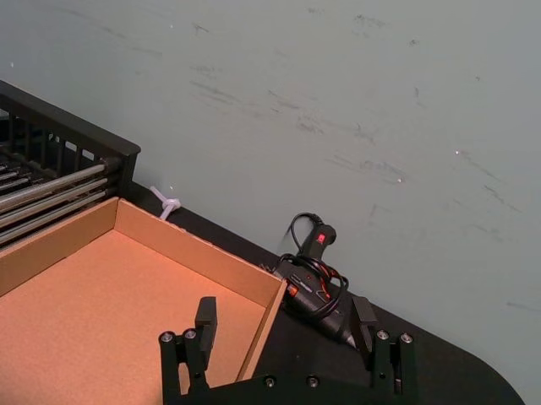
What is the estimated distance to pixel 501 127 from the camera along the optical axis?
1.051ft

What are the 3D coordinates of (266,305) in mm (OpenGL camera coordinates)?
(-6, -100, -341)

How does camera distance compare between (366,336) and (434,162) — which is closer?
(366,336)

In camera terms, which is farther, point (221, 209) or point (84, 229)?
point (221, 209)

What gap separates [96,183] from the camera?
320mm

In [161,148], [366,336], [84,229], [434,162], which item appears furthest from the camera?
[161,148]

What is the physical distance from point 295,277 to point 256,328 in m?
0.065

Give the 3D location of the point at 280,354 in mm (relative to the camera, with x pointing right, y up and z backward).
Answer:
(7, -133, -298)

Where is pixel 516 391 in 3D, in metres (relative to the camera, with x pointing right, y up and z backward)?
(0.296, -0.223, -0.400)

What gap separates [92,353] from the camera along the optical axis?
9.40 inches

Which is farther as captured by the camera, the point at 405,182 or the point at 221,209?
the point at 221,209

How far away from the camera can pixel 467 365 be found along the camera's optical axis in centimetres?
37.8

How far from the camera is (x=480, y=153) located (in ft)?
1.093

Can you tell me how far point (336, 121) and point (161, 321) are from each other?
26.6 centimetres

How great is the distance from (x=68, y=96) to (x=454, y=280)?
0.560 metres

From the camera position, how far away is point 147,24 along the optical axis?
393mm

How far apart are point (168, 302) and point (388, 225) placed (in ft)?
0.829

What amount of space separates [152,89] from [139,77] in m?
0.022

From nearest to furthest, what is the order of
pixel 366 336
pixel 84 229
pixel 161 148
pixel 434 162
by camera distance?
pixel 366 336 < pixel 84 229 < pixel 434 162 < pixel 161 148

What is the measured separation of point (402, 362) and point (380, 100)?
27.4cm

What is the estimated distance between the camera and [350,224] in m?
0.399

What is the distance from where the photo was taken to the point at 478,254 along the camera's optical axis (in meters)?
0.367

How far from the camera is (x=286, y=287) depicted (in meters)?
0.340
